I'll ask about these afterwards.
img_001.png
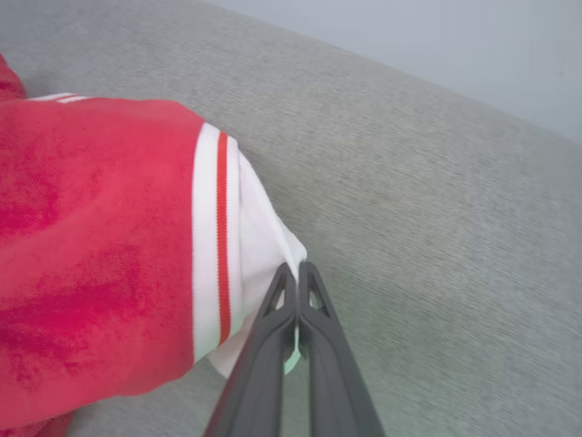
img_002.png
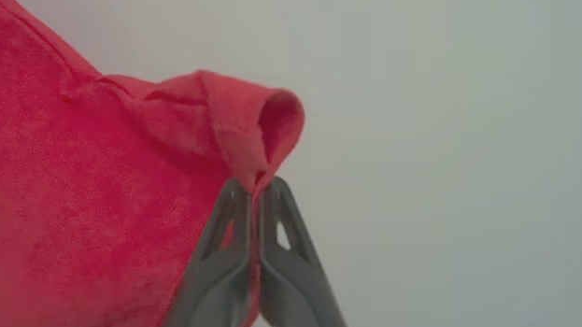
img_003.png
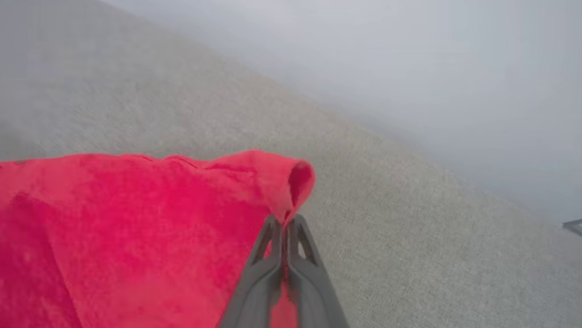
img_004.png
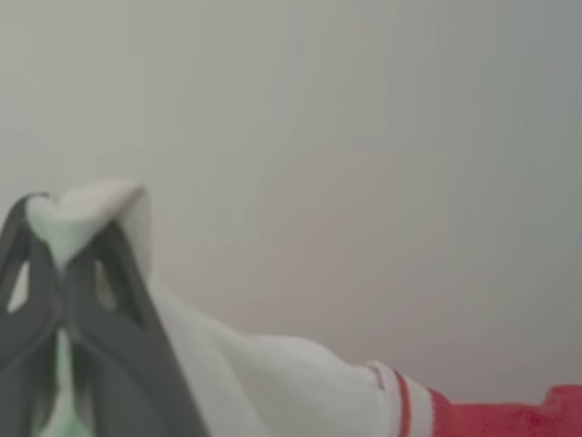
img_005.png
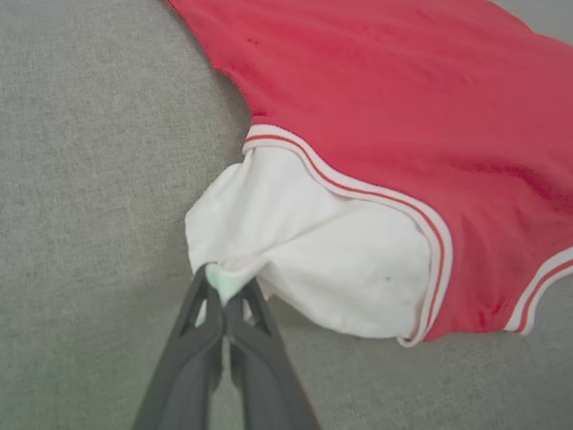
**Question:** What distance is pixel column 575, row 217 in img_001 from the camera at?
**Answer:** around 19.7 cm

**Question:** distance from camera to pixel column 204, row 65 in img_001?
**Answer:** around 22.8 cm

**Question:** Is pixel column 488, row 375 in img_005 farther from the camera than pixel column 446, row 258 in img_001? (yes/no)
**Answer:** yes

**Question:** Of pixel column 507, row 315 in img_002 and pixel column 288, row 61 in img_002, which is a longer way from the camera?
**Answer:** pixel column 507, row 315 in img_002

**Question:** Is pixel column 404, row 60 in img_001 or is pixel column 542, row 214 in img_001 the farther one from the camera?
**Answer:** pixel column 404, row 60 in img_001

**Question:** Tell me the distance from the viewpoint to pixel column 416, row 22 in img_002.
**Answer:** around 18.6 cm

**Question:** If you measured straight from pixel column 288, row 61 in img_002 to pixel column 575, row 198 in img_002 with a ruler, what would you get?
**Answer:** around 13.7 cm

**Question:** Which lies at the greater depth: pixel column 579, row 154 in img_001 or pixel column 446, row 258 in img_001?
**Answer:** pixel column 579, row 154 in img_001

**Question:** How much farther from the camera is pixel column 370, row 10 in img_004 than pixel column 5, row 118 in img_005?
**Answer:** 10.6 cm

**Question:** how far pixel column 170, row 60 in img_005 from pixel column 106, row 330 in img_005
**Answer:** around 18.1 cm

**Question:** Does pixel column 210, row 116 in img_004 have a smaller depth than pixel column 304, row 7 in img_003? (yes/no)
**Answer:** yes

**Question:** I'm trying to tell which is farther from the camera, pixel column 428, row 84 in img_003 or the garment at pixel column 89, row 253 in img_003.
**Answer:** pixel column 428, row 84 in img_003

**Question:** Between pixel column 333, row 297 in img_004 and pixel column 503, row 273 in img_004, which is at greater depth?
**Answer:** pixel column 503, row 273 in img_004

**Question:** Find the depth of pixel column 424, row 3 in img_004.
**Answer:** around 31.9 cm

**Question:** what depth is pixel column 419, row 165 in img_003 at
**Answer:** around 29.4 cm

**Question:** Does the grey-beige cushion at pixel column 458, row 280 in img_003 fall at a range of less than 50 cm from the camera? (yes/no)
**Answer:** yes

